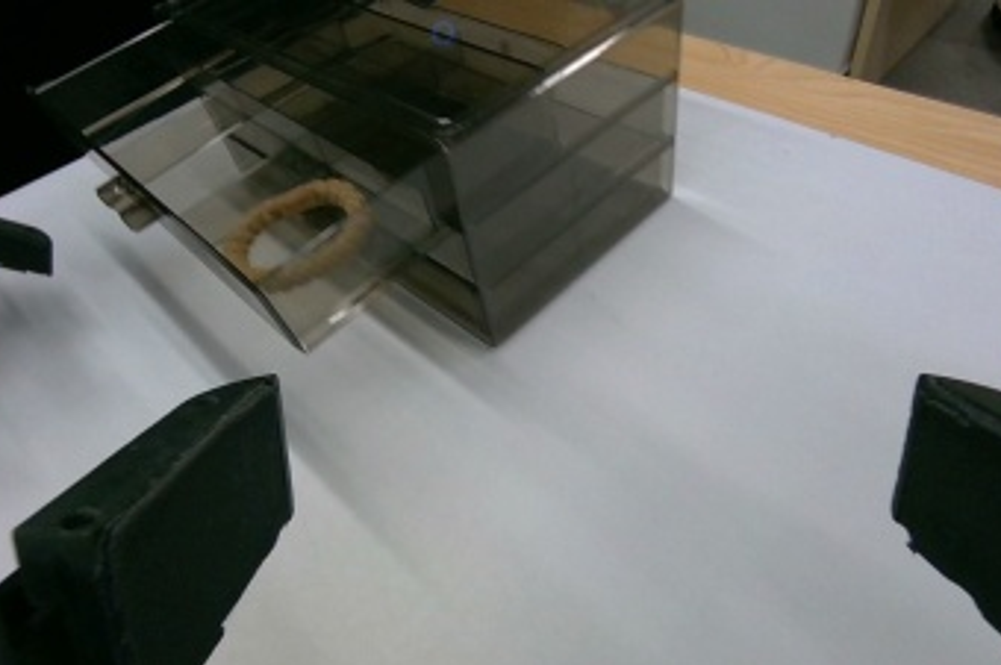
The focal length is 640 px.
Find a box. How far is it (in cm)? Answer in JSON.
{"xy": [499, 163], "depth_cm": 22.7}
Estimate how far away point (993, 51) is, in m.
1.477
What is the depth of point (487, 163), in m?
0.223
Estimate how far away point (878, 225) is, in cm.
30.9
